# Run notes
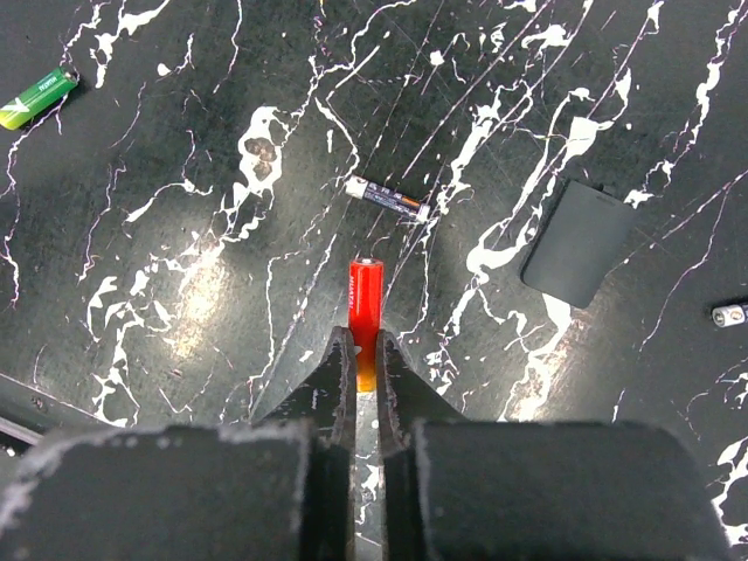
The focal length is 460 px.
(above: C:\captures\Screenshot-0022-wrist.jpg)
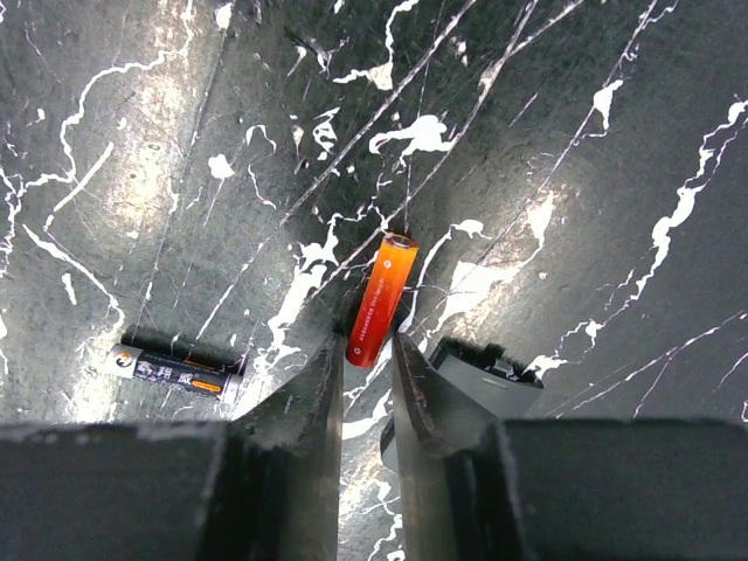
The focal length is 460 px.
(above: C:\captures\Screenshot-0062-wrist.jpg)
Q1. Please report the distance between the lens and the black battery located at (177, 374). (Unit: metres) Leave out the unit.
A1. 0.147

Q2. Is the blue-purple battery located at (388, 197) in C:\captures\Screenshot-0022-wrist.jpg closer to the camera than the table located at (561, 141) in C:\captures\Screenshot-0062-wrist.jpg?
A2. no

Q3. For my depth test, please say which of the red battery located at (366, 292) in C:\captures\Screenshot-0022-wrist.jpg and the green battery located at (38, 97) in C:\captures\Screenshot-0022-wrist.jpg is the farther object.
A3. green battery

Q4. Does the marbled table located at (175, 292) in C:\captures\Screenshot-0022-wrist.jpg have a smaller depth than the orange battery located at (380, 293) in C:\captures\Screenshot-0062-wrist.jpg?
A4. no

